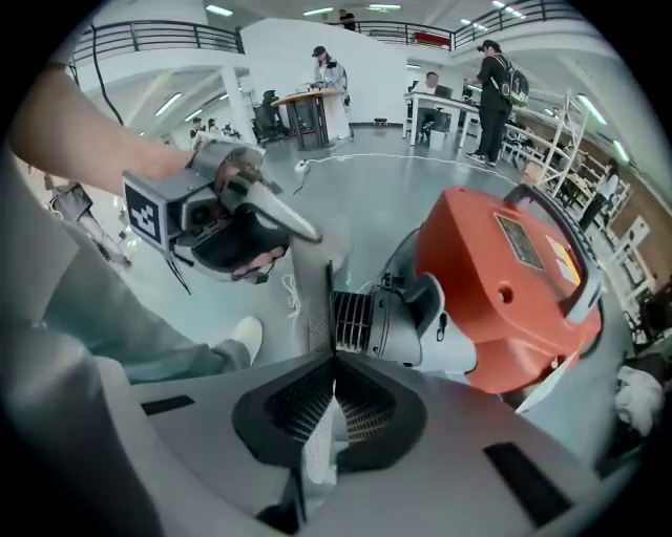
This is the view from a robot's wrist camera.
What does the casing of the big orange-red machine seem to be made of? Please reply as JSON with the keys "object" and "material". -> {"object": "casing of the orange-red machine", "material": "plastic"}
The spot at <362, 320> and the point at <284, 378>: which one is nearer to the camera? -> The point at <284, 378>.
Estimate depth: the point at <302, 151>. -> 185.7 centimeters.
how much further is the point at <329, 162> than the point at <249, 337> from the cam -> 99.7 centimeters.
What's the camera depth reading for the point at <244, 246>? -> 13.9 centimeters.
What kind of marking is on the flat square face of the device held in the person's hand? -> It has a black-and-white blocky square marker, a bit like a simple QR code.
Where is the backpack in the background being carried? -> It is on the back of a standing person dressed in dark clothes.
